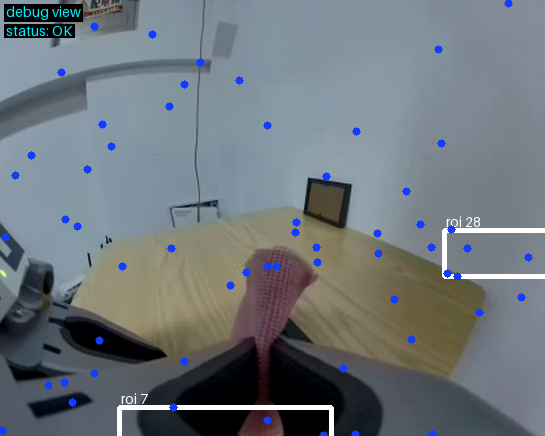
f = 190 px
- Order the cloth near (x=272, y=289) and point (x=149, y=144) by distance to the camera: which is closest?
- Between the cloth near (x=272, y=289) and point (x=149, y=144), the one that comes first in depth is the cloth near (x=272, y=289).
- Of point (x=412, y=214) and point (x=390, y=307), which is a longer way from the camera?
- Of point (x=412, y=214) and point (x=390, y=307), the more distant from the viewpoint is point (x=412, y=214).
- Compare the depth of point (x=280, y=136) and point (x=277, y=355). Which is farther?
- Between point (x=280, y=136) and point (x=277, y=355), the one lying at greater depth is point (x=280, y=136).
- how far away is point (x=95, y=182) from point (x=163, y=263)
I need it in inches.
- Straight-line distance, point (x=163, y=263) to point (x=95, y=182): 35.4 inches.
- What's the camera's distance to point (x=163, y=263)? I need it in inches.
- The camera sees point (x=163, y=263) at a depth of 12.9 inches.
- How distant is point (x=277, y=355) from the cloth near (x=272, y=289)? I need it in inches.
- The direct distance between the cloth near (x=272, y=289) and point (x=277, y=355) works out to 1.3 inches.
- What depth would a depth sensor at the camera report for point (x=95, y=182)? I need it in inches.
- The distance between the lens and point (x=95, y=182) is 31.2 inches.
